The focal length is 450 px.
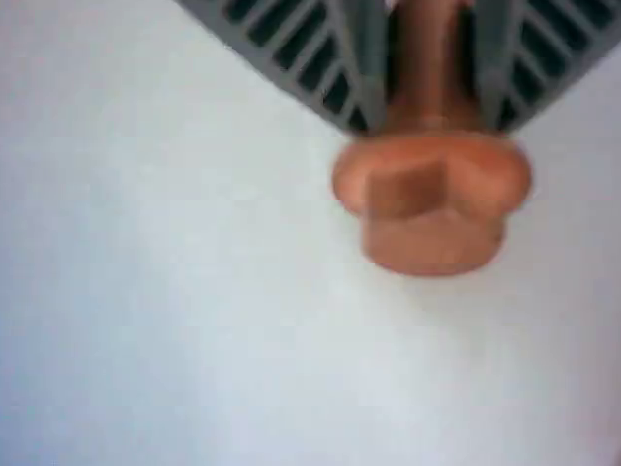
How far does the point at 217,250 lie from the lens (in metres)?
0.14

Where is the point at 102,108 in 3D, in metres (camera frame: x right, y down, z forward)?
(-0.057, -0.034, 0.123)

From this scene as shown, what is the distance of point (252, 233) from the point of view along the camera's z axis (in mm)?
135

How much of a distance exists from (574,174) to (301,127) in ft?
0.25

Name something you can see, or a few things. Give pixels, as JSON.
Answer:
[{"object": "copper bolt", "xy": [429, 198]}]

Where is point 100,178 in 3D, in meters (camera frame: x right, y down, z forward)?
(-0.061, -0.016, 0.130)

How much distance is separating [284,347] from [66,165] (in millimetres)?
87

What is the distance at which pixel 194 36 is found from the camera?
4.50 inches

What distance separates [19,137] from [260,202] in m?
0.07

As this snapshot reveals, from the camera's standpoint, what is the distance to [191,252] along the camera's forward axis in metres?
0.14

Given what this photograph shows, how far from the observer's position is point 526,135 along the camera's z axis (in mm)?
120

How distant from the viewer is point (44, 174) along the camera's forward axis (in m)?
0.13

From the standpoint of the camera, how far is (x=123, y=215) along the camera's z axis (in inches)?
5.30

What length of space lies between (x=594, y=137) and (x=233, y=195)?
99mm

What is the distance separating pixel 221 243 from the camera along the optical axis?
13.7 cm
